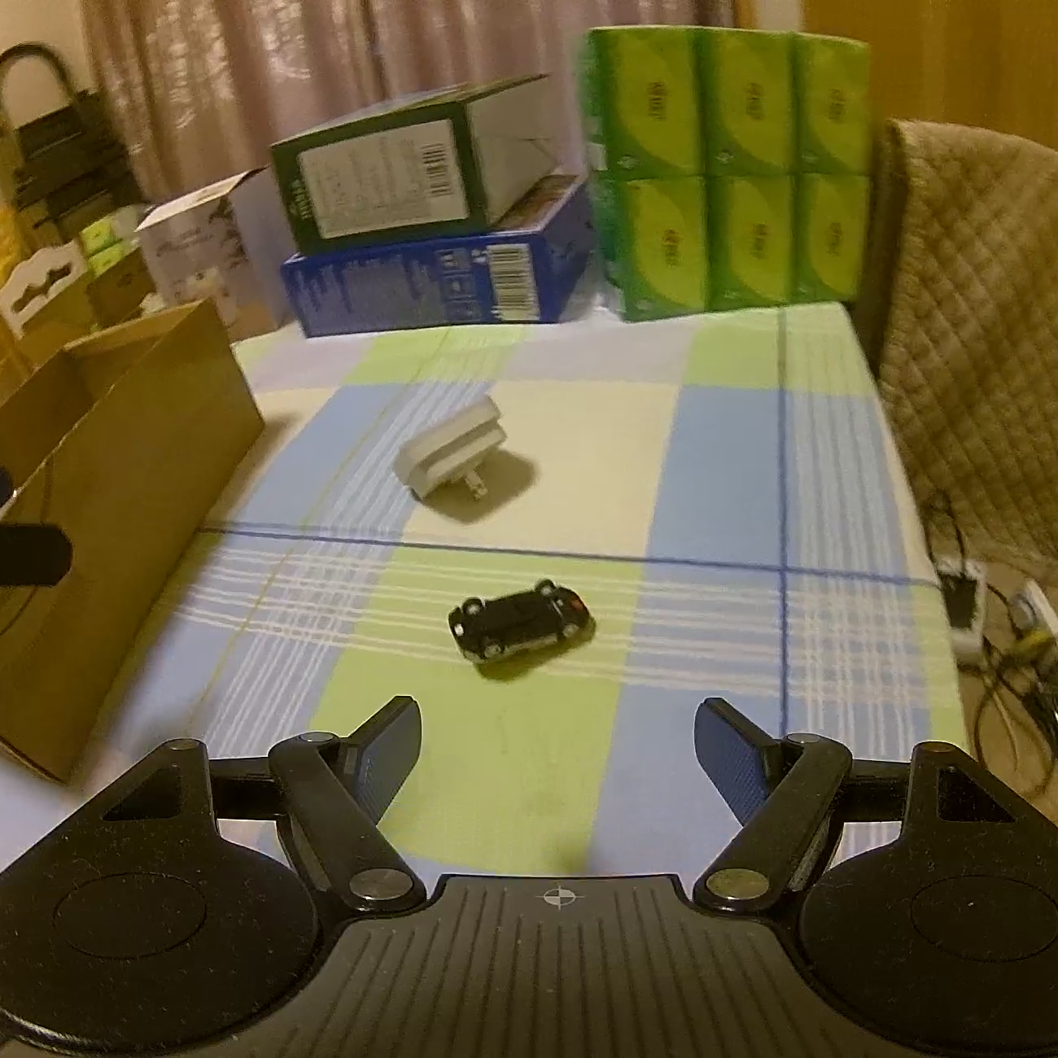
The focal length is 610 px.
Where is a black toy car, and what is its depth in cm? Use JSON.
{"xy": [520, 624], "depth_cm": 28.5}
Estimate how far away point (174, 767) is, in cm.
7.3
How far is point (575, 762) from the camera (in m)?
0.254
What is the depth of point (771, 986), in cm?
4.1
